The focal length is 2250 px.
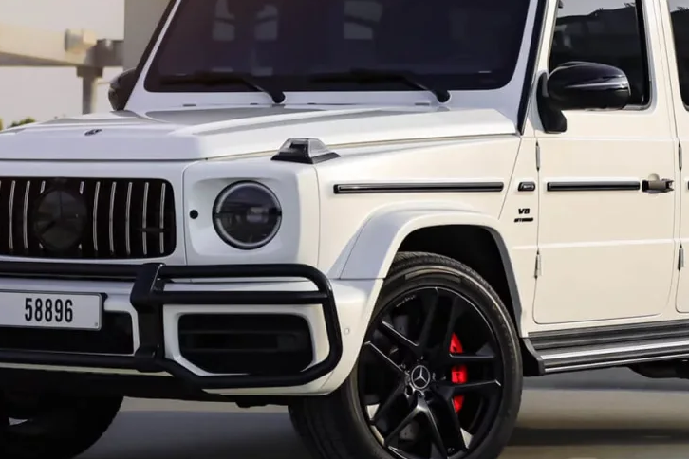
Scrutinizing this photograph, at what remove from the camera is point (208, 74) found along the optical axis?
9.51m

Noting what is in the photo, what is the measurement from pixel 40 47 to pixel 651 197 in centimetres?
6855

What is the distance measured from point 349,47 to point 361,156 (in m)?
1.28

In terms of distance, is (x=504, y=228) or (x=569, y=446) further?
(x=569, y=446)

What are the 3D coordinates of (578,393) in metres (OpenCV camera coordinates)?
(1.40, 0.98, 13.52)

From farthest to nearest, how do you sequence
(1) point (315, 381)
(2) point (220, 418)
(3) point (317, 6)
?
(2) point (220, 418)
(3) point (317, 6)
(1) point (315, 381)

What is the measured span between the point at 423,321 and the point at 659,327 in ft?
5.28

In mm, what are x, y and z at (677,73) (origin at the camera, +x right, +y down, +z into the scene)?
(1437, -674, 9701)

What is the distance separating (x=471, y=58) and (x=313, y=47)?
714 mm

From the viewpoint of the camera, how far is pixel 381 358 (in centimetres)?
812

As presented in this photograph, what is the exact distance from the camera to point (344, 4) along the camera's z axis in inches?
368

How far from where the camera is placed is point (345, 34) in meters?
9.28

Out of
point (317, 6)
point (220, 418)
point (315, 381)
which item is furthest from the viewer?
point (220, 418)

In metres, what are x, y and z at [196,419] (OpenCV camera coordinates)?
(-0.76, 0.99, 11.75)

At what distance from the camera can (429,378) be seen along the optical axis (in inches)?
326

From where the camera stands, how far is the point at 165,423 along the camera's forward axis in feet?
37.8

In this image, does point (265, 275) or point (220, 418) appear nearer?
point (265, 275)

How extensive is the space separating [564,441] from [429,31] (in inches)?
96.5

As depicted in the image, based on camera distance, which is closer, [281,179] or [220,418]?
[281,179]

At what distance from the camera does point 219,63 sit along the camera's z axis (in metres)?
9.57

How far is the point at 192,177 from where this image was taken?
790cm

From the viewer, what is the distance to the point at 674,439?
10812 millimetres

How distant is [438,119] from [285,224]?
3.16 feet
